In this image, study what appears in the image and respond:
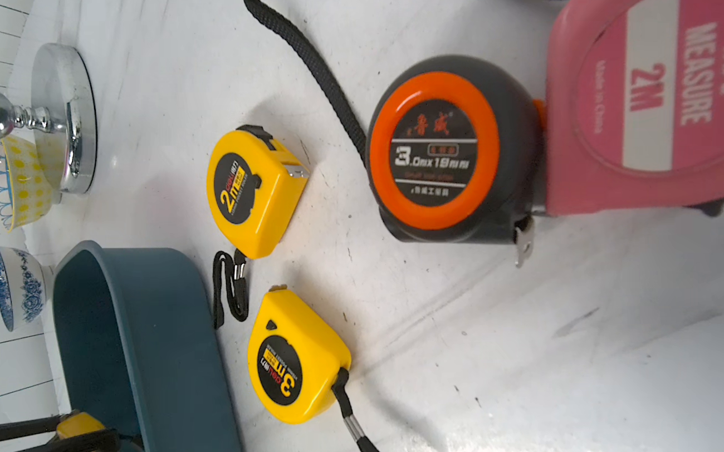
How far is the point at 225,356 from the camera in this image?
26.9 cm

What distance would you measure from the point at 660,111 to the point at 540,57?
0.05 m

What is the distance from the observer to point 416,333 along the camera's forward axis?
168 millimetres

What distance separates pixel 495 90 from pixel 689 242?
7.0cm

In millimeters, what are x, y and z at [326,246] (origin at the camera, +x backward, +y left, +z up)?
(-201, 20, -11)

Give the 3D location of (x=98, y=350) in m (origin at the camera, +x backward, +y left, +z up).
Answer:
(-0.330, 0.241, -0.107)

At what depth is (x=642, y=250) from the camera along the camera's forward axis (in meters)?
0.12

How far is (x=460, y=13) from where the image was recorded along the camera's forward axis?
15.1cm

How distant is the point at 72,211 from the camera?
469 mm

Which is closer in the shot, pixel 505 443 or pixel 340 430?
pixel 505 443

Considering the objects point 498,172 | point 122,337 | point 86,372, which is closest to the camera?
point 498,172

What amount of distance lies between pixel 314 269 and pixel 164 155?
0.18 meters

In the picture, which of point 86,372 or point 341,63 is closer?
point 341,63

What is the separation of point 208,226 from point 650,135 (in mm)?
256

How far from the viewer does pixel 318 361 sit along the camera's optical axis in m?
0.18

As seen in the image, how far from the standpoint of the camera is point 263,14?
7.79 inches

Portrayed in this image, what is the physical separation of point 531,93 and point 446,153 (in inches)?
1.70

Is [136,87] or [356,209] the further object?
[136,87]

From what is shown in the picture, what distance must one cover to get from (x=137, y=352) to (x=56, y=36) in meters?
0.43

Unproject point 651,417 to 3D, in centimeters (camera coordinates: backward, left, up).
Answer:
(-11.5, -9.3, -5.7)

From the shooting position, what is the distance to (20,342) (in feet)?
2.09

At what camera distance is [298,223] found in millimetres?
213

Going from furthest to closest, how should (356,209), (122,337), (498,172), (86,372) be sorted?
1. (86,372)
2. (122,337)
3. (356,209)
4. (498,172)
